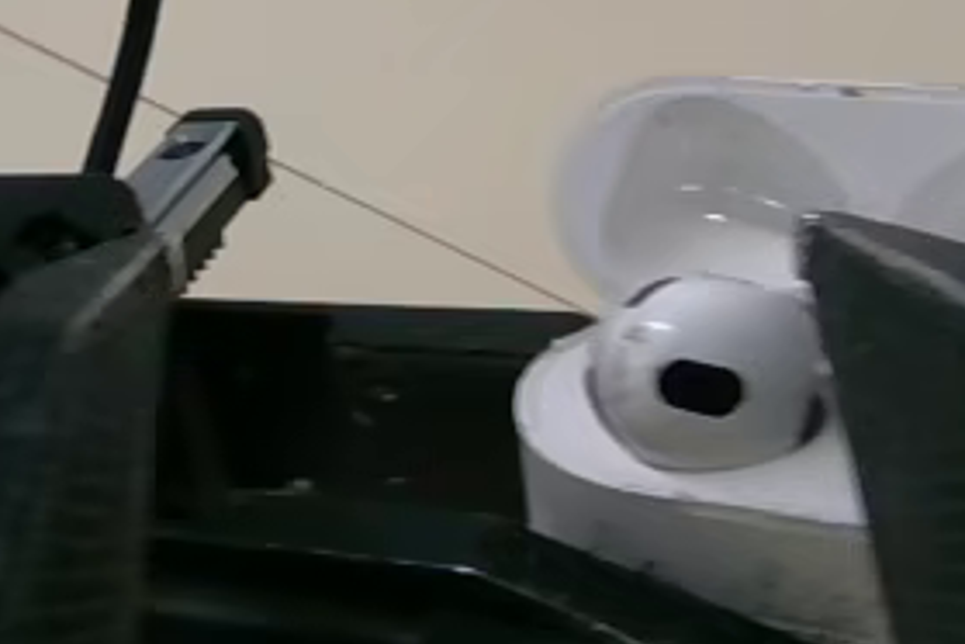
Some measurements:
Output the position of the earbud relative to the camera: x, y, z in inches, axes x right, y down, z forward.
Answer:
(1.0, 0.7, 4.0)
Estimate the offset from the camera to the case lid in inches, expressed along x right, y down, z forward.
Answer:
(1.0, 0.1, 4.5)
